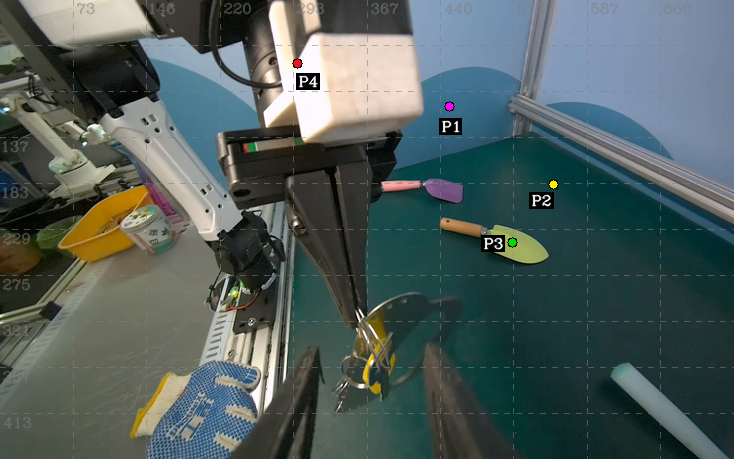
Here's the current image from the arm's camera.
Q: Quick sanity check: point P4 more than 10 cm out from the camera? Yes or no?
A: no
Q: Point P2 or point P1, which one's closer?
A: point P2
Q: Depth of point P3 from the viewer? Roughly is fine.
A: about 46 cm
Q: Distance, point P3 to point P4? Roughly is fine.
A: about 49 cm
